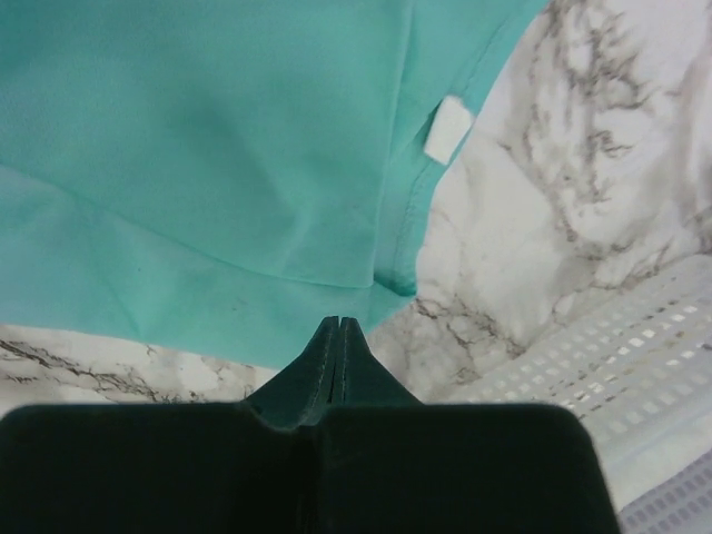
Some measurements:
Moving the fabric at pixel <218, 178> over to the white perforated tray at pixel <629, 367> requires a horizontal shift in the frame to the right.
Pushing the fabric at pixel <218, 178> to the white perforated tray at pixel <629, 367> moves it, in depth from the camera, farther
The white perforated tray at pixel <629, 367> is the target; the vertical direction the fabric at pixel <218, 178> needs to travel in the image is down.
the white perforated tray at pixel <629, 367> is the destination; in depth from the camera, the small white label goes farther
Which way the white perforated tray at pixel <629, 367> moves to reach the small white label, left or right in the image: left.
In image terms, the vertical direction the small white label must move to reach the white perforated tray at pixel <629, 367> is down.
